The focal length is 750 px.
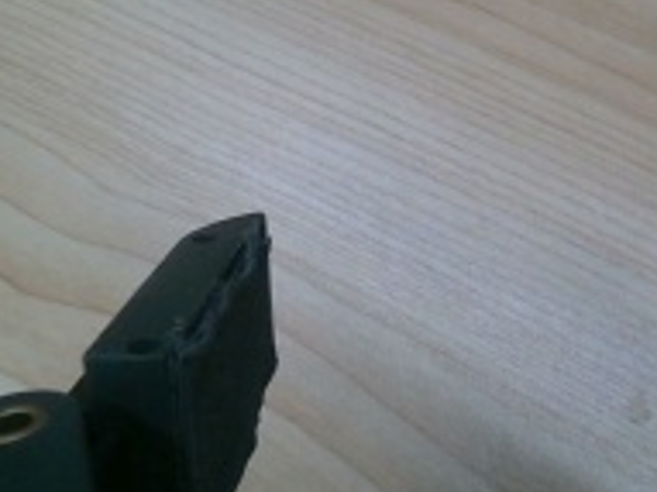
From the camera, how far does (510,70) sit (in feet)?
0.583

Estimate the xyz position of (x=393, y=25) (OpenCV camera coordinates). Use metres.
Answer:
(0.017, -0.056, 0.188)

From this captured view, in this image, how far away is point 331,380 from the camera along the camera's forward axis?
146 millimetres

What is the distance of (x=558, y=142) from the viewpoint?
167 millimetres

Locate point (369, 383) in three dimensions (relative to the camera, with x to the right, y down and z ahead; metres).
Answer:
(0.008, 0.026, 0.145)

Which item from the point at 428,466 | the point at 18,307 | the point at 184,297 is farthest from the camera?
the point at 18,307

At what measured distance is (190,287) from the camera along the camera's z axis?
0.082 metres

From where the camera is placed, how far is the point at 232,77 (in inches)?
7.27

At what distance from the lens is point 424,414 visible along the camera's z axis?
141 millimetres

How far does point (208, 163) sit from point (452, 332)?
0.221ft

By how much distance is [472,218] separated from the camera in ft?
0.524

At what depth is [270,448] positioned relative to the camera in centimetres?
14.1

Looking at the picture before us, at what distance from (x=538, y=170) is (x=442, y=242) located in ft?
0.094

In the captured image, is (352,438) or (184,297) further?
(352,438)

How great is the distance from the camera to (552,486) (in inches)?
5.21

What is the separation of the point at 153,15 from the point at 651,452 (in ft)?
0.513

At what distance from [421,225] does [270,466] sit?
0.057 m

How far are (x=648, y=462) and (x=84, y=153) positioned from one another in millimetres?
136

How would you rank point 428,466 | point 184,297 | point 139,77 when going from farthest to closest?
1. point 139,77
2. point 428,466
3. point 184,297

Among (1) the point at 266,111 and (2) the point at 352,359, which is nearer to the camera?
(2) the point at 352,359

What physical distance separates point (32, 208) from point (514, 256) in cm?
10.4

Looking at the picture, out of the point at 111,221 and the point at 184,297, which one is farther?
the point at 111,221

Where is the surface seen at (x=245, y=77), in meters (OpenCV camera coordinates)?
(-0.020, -0.041, 0.184)
